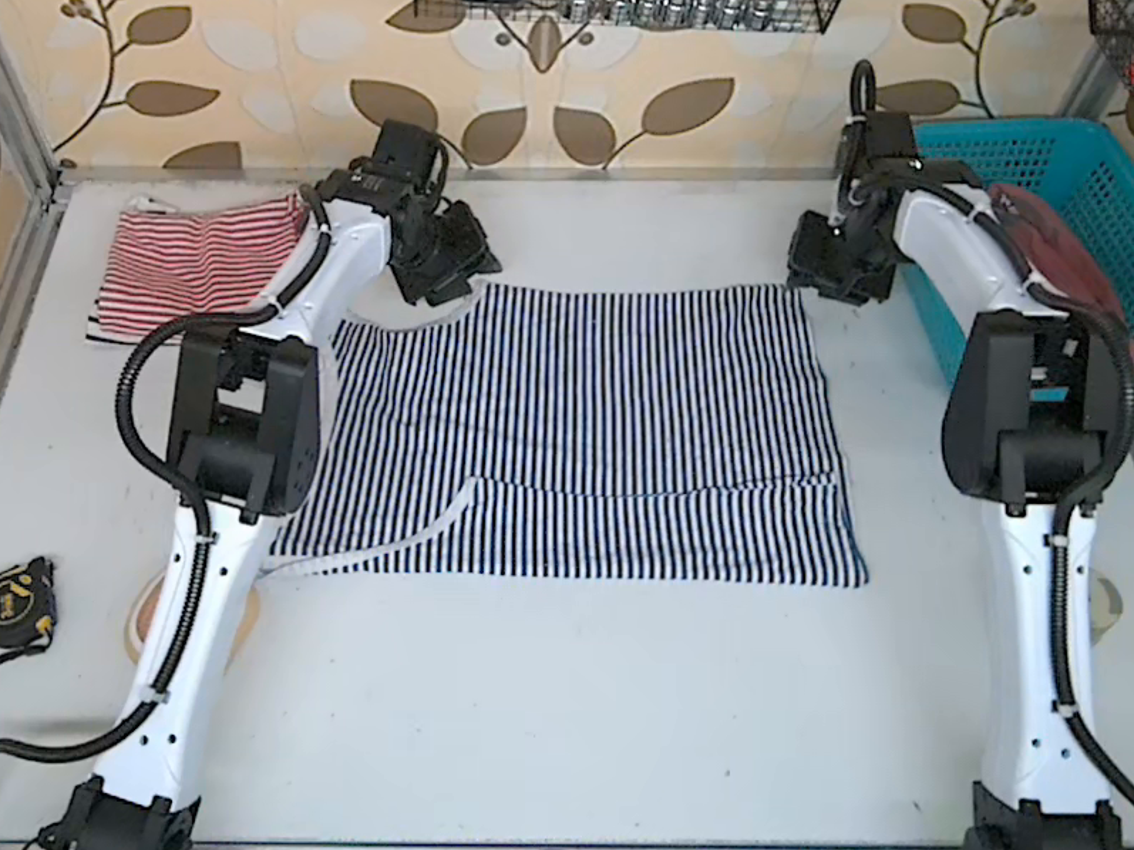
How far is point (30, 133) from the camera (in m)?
1.210
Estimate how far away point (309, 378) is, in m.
0.708
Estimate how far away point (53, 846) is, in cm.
68.0
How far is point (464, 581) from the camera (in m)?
0.921
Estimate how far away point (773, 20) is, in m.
0.903
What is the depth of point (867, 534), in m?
0.945
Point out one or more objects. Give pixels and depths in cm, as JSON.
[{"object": "black yellow tape measure", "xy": [17, 610], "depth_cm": 87.3}]
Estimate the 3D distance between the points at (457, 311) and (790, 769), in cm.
52.3
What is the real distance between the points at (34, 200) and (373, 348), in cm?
50.2
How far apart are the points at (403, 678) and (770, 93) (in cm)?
73.1
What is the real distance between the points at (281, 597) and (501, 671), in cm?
20.2
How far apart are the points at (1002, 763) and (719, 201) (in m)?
0.656
